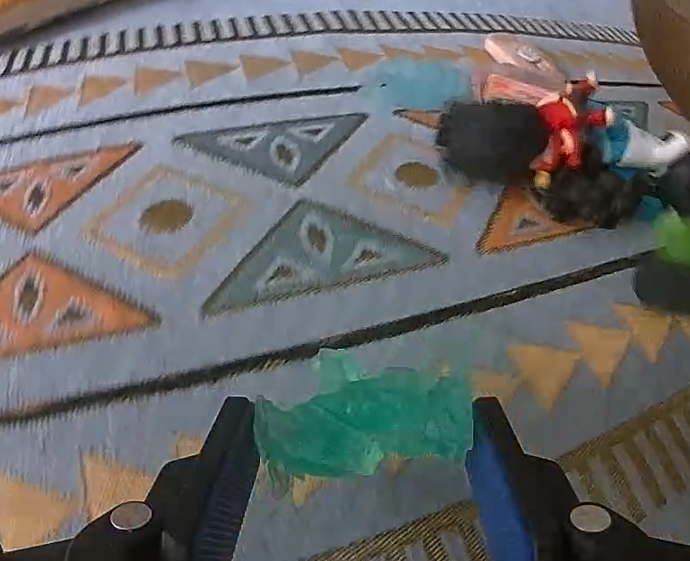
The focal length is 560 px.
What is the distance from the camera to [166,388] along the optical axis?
0.147 metres

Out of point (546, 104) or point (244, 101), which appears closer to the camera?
point (546, 104)

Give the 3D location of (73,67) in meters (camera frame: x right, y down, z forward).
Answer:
(-0.135, -0.105, 0.238)

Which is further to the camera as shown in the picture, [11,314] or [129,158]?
[129,158]

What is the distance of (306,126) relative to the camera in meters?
0.229

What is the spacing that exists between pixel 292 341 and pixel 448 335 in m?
0.049

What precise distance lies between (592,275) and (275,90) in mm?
159

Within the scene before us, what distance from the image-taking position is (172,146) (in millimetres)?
210

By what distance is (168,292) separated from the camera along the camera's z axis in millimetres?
167

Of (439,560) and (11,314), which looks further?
(11,314)

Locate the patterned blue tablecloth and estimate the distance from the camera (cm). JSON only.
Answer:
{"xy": [48, 226], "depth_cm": 17.5}

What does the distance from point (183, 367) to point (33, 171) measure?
109mm

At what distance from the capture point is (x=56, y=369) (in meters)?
0.143

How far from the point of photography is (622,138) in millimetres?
206

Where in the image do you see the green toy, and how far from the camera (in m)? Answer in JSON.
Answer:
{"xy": [689, 239], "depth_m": 0.193}

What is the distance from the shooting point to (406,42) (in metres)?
0.295

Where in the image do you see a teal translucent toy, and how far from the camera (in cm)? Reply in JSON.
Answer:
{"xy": [364, 425], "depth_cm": 10.8}

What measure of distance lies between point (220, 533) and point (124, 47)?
9.90 inches

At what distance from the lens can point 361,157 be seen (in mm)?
221

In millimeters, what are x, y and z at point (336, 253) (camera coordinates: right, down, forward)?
(-3, -9, 187)
